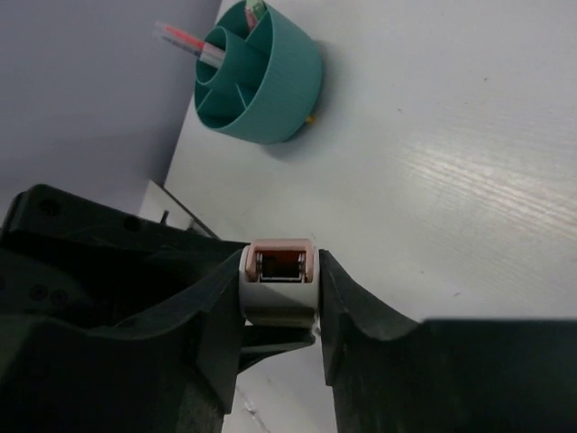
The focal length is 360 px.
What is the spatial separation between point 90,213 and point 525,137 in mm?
293

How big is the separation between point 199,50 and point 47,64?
0.320 meters

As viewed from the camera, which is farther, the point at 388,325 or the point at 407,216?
the point at 407,216

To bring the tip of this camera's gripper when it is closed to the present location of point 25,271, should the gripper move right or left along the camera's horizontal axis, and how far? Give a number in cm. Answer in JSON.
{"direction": "left", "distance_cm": 10.4}

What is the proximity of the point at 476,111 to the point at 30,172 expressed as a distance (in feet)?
2.156

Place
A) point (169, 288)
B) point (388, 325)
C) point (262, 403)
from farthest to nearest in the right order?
point (262, 403)
point (169, 288)
point (388, 325)

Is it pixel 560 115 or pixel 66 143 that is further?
pixel 66 143

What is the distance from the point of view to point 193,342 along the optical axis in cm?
7.0

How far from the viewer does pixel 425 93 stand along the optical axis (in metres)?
0.328

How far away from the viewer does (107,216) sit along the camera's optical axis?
0.509 ft

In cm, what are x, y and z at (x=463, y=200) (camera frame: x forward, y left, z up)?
(29.2, -13.9, 1.1)

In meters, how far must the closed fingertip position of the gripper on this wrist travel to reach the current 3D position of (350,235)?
0.225

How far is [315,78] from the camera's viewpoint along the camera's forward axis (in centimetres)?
39.1

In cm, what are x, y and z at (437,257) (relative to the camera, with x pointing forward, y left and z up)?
(30.1, -12.1, -3.7)

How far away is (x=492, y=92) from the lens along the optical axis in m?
0.287

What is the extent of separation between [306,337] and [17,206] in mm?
133

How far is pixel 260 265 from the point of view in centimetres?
12.8

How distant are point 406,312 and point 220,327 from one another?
25.9 centimetres

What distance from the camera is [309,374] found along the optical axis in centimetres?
37.6

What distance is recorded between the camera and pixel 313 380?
0.372m

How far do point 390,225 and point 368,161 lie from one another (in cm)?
7.2

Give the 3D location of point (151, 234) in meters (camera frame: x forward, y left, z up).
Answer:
(0.159, 0.066, -0.010)

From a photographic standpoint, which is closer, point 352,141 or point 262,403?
point 352,141

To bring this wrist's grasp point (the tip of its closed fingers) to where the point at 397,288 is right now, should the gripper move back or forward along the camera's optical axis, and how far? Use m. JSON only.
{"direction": "forward", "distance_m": 0.174}

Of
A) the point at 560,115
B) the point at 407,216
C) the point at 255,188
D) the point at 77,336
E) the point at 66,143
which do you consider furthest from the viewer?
the point at 66,143

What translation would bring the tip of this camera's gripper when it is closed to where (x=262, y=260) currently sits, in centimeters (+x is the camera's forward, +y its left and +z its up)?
(-2.0, 0.6, 0.2)

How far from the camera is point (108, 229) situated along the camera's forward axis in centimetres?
15.3
